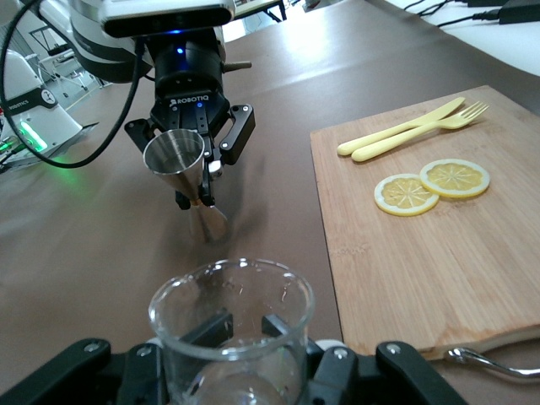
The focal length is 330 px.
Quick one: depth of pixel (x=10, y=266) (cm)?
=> 47.0 centimeters
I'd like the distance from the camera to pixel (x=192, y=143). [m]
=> 0.260 meters
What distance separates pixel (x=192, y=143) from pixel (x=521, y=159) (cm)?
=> 29.6 centimeters
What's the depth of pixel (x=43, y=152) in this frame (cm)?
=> 85.0 centimeters
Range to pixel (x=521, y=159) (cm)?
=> 29.9 centimeters
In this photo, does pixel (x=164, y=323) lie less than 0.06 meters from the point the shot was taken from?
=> no
